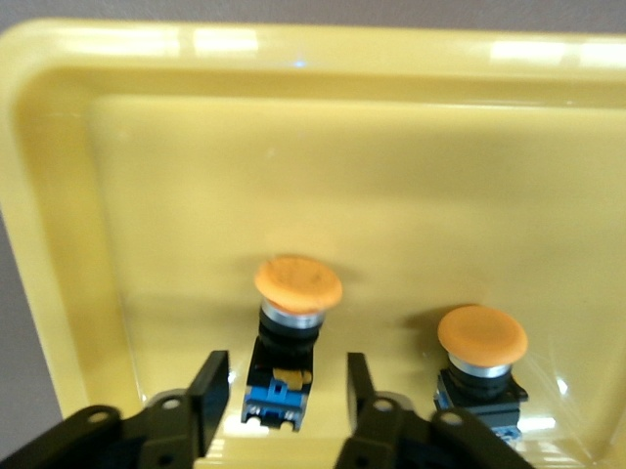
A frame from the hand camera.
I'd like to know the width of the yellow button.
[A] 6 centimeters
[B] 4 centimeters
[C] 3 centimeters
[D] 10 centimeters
B
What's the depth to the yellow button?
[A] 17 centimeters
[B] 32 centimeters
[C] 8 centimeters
A
